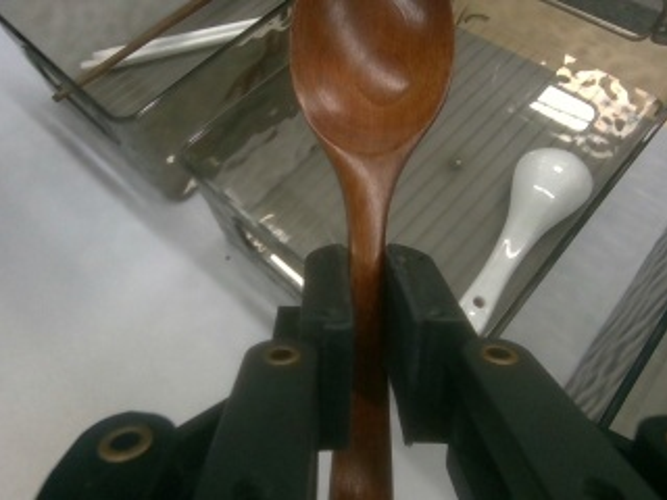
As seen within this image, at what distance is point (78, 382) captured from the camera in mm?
235

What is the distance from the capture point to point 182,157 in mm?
200

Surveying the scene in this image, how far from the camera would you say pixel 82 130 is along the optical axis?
31.3 centimetres

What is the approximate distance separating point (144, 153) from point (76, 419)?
0.466 ft

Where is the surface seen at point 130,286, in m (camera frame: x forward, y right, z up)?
(0.258, -0.117, -0.021)

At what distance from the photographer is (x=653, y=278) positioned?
0.697 ft

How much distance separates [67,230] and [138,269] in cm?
5.8

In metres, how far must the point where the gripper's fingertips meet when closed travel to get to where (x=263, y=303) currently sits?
0.147

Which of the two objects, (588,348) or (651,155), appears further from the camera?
(651,155)

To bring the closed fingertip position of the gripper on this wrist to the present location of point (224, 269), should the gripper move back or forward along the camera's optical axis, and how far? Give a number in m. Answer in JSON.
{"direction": "forward", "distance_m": 0.148}

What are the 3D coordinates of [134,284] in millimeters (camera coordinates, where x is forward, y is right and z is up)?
(259, -115, -20)

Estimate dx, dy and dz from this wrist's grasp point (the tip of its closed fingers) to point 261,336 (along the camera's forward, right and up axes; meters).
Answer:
(0.129, -0.045, -0.040)

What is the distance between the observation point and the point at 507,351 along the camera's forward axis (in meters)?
0.068

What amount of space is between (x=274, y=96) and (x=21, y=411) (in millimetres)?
208

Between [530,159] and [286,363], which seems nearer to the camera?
[286,363]

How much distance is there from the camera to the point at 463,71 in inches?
12.45

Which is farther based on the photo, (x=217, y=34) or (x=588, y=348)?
(x=217, y=34)

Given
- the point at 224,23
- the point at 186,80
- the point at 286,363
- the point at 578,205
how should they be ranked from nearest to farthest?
the point at 286,363 → the point at 186,80 → the point at 578,205 → the point at 224,23

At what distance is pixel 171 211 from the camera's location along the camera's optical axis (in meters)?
0.280

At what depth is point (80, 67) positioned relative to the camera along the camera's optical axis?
32.7 centimetres

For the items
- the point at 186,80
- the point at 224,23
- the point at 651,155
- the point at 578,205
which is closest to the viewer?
the point at 186,80

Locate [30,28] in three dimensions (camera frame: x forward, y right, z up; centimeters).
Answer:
(29.0, -19.8, 14.5)

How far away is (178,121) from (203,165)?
0.040 m

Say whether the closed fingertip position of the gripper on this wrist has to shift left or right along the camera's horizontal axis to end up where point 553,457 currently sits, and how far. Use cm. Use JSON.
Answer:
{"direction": "right", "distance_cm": 1.7}

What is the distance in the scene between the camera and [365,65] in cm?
8.7

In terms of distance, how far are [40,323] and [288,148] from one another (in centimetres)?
17.3
